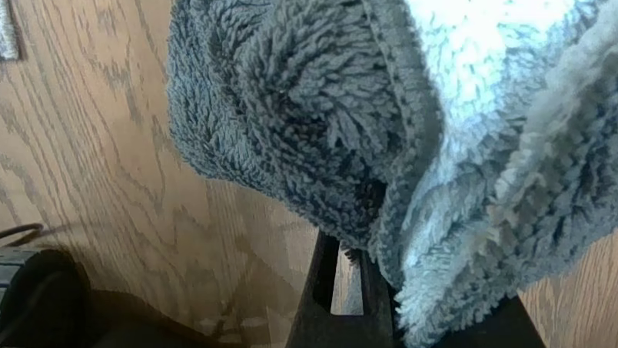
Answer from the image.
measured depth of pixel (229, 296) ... 0.56m
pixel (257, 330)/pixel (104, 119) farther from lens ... pixel (257, 330)
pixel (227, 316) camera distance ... 0.57m
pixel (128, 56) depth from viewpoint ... 0.46m
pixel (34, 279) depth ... 0.48m
